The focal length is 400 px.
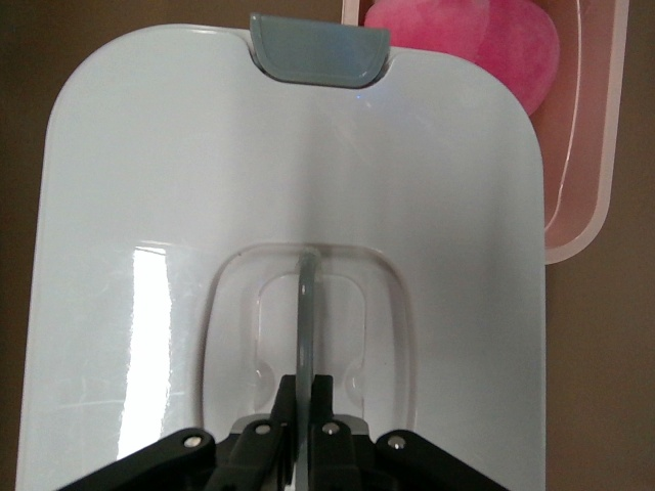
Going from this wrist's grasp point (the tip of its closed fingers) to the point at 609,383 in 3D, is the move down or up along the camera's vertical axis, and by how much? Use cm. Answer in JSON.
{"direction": "down", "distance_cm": 9.4}

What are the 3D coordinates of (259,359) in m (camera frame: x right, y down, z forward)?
(-0.032, 0.049, 0.179)

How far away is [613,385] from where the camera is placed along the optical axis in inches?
18.11

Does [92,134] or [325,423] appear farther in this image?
[92,134]

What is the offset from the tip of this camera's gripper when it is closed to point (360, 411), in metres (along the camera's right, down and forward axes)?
(0.024, 0.013, 0.019)

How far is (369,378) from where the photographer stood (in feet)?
0.606

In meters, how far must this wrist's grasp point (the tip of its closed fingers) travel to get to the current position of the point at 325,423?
0.046

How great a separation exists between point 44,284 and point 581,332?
20.07 inches

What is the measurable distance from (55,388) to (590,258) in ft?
1.658

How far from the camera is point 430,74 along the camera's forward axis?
191 millimetres

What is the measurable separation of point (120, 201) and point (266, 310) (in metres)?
0.079

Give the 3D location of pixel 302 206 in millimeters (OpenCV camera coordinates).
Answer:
(-13, -20, 182)

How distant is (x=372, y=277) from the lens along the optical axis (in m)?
0.187

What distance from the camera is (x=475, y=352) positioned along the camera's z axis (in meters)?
0.190

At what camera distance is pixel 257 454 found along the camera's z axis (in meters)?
0.102

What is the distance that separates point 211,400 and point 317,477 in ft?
0.329

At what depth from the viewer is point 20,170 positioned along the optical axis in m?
0.425

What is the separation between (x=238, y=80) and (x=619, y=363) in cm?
51.6

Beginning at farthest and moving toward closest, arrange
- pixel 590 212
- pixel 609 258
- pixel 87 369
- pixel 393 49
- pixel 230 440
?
pixel 609 258 → pixel 590 212 → pixel 393 49 → pixel 87 369 → pixel 230 440

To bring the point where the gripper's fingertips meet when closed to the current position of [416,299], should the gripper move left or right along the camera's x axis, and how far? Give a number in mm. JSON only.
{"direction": "right", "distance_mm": 51}

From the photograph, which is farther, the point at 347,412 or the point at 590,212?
the point at 590,212

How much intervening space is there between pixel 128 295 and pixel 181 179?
0.055m

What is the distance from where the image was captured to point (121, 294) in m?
0.168

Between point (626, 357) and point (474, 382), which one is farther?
point (626, 357)

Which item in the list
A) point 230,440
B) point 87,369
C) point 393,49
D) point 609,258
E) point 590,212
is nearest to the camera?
point 230,440

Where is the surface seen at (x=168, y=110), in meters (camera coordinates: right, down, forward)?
(-0.072, -0.061, 0.174)

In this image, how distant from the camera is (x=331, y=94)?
18.4 cm
